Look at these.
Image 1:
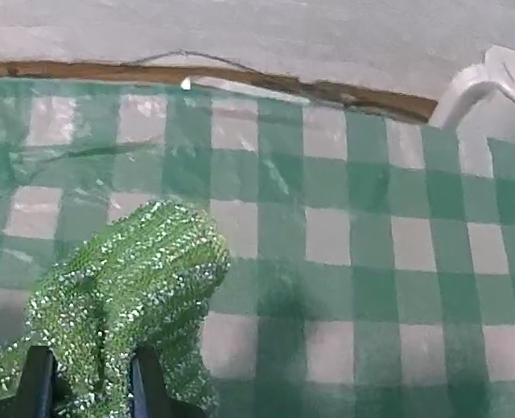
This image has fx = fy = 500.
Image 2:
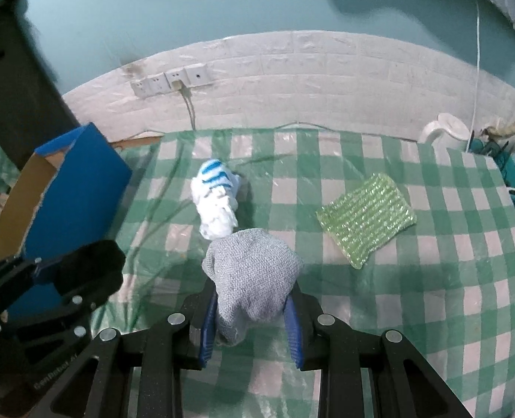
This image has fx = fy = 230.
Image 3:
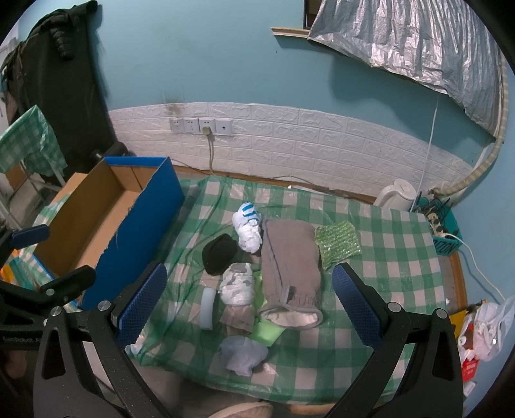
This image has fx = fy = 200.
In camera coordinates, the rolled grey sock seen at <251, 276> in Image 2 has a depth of 9.1 centimetres.
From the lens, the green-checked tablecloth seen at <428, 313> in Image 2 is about 17.3 centimetres away.
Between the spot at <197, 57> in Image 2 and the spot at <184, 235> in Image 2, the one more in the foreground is the spot at <184, 235> in Image 2.
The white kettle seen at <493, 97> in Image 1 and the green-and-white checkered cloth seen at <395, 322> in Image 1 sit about 48.5 centimetres from each other.
